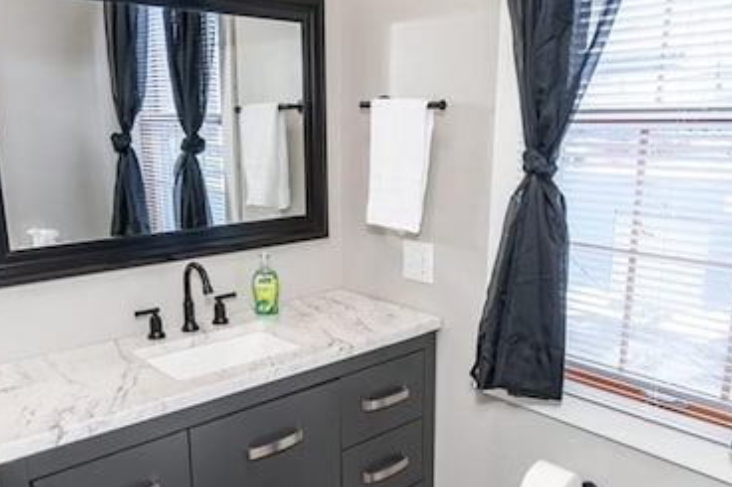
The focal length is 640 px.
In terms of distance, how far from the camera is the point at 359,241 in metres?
2.35

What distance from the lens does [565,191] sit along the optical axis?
5.65ft

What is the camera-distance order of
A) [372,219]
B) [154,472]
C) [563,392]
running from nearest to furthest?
[154,472] < [563,392] < [372,219]

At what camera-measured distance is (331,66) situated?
2306mm

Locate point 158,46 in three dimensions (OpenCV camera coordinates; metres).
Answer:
(-0.60, -0.56, 1.87)

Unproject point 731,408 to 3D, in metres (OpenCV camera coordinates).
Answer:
(0.82, 0.37, 1.44)

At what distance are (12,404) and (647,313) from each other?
4.98 feet

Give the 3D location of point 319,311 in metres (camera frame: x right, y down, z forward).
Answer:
(-0.16, 0.23, 2.18)

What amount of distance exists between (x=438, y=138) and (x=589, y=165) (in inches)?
19.9

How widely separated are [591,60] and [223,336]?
1.29 meters

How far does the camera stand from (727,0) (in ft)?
4.54

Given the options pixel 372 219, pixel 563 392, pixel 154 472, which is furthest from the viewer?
pixel 372 219

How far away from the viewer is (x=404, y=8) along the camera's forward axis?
207 centimetres

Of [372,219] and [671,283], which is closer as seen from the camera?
[671,283]

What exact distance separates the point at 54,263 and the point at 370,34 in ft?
4.07

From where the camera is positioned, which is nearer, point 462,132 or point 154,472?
point 154,472

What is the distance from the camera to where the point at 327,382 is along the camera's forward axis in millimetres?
1787

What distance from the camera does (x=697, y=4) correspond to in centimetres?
143

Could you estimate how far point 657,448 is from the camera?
5.09 ft

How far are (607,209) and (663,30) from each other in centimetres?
43

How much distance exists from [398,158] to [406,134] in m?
0.08

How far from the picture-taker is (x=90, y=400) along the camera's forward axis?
1438 mm

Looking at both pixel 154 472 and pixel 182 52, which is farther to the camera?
pixel 182 52
